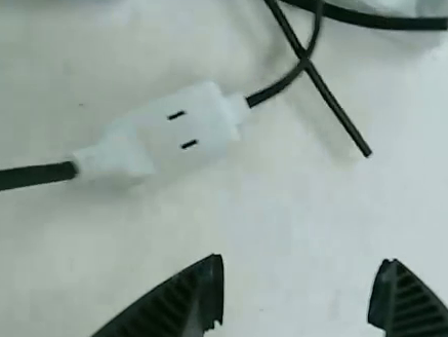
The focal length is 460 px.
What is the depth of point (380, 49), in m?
0.195
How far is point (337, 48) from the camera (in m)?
0.194
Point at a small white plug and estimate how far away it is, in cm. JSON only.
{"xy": [182, 129], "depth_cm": 18.2}
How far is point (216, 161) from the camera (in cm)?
19.4
